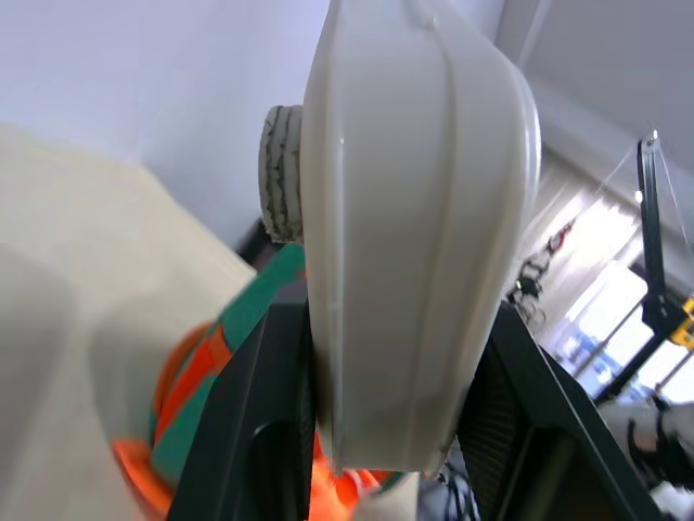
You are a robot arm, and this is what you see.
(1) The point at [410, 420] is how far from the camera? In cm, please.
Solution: It's about 7.2 cm away.
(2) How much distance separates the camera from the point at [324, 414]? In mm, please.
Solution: Maybe 72 mm.
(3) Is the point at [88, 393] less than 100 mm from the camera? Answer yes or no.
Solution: No
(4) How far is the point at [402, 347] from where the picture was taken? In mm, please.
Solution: 62 mm or so.
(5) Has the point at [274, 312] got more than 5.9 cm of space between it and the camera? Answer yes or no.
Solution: Yes
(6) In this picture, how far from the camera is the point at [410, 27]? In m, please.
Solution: 0.067 m from the camera.
